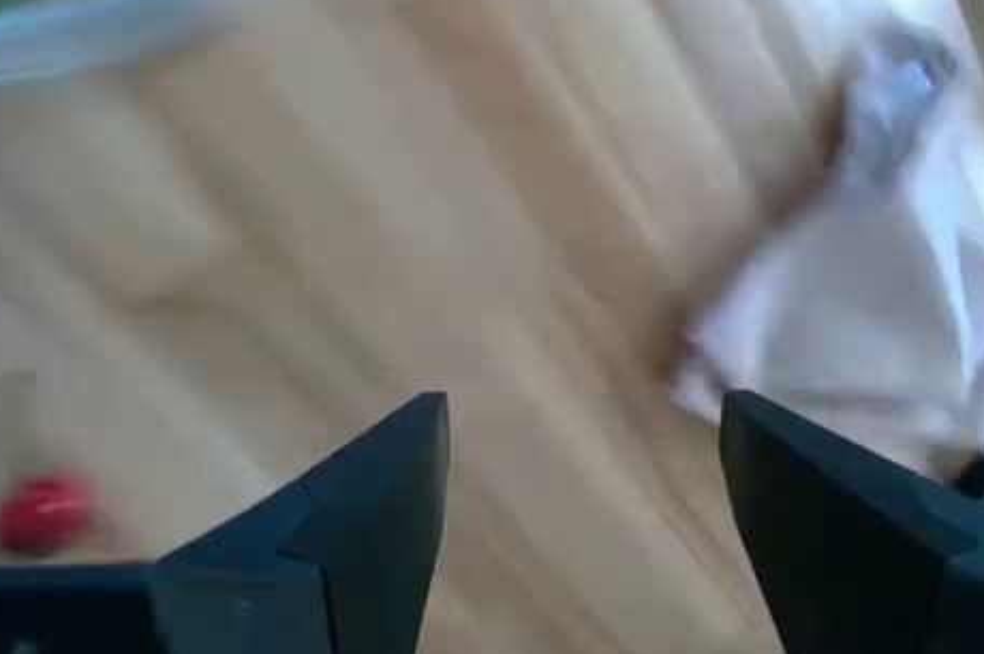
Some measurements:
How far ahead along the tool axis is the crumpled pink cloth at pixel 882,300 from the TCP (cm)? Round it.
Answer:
25 cm in the pointing direction.
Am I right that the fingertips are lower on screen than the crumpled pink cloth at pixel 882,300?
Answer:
Yes.
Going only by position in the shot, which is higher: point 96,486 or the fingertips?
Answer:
In the shot, the fingertips appear higher than point 96,486.
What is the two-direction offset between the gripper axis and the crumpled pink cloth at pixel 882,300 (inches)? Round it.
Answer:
The gripper should go 7 in to the right and 3 in down.
